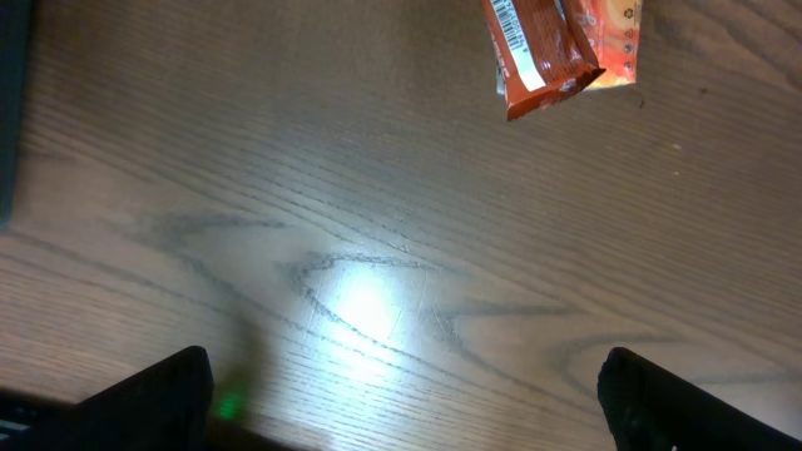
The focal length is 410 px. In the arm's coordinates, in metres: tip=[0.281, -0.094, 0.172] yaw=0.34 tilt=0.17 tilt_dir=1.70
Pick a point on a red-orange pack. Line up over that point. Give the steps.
Red-orange pack: pixel (549, 68)
Going straight down, the gripper lands at: (392, 198)
Error right in the picture ≈ 0.077 m
Error up in the picture ≈ 0.078 m
Picture right, in the arm's axes = (cos(yaw), sin(yaw)) = (cos(0.34), sin(0.34)) = (0.943, 0.333)
Picture up, in the arm's axes = (-sin(yaw), cos(yaw)) = (-0.333, 0.943)
Move = error right × picture right + error up × picture up = 0.077 × (0.943, 0.333) + 0.078 × (-0.333, 0.943) = (0.047, 0.099) m
Target = tip + move = (0.281, -0.094) + (0.047, 0.099) = (0.328, 0.005) m
Distance to move = √(0.047² + 0.099²) = 0.110 m
Lined up before moving (within 0.02 m)? 0.110 ≥ 0.02, so no
